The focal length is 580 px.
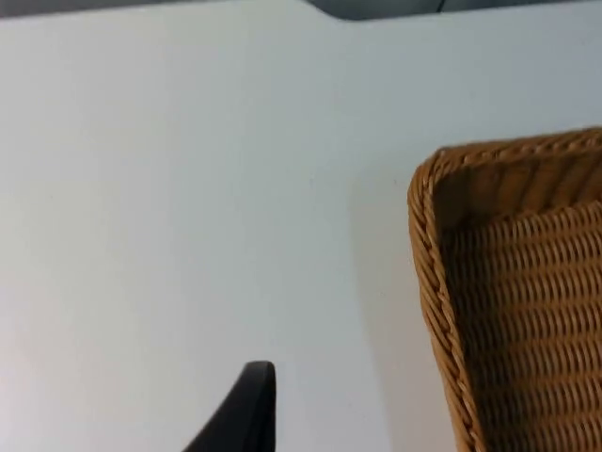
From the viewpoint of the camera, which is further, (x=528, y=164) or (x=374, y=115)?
(x=374, y=115)

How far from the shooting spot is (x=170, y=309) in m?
0.383

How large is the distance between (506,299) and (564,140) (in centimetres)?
10.8

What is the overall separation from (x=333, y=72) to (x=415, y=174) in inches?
4.78

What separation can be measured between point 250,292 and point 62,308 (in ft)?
0.402

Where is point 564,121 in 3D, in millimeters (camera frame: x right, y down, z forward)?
(190, -84, 425)

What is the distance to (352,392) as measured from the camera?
0.376m

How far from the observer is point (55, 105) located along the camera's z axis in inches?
16.26

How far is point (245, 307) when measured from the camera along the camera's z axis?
386 millimetres

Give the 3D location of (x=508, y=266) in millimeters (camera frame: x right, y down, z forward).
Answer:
(138, 21, 393)

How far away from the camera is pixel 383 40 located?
436mm

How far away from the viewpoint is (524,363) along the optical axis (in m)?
0.379

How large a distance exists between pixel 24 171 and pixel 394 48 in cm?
27.9

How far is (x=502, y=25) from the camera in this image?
0.445 m

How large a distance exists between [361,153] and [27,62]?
0.249 metres

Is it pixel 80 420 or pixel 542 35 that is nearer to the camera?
pixel 80 420

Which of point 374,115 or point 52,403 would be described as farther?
point 374,115

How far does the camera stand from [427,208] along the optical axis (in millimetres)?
343

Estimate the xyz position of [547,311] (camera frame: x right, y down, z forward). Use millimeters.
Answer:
(162, 50, 388)

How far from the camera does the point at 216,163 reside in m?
0.409

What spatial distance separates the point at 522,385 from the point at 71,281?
302 millimetres
